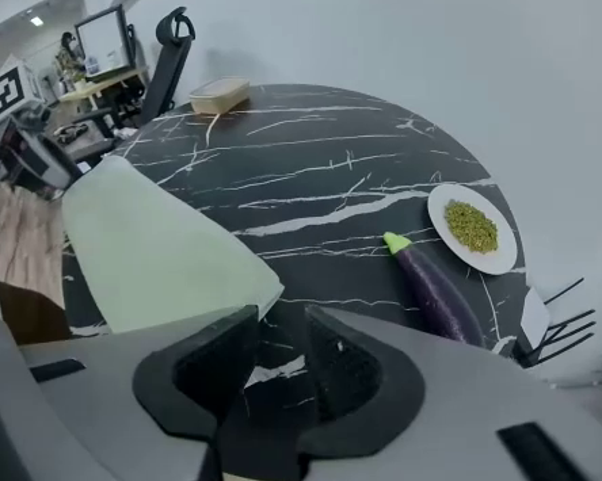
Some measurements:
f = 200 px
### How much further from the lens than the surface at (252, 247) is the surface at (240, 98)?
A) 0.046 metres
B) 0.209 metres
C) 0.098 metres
B

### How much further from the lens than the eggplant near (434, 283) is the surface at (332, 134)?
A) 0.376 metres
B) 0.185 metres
B

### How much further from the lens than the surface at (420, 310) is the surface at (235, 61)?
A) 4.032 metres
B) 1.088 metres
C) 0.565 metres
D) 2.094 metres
C

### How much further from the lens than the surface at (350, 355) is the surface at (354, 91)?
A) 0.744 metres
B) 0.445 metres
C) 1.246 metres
B

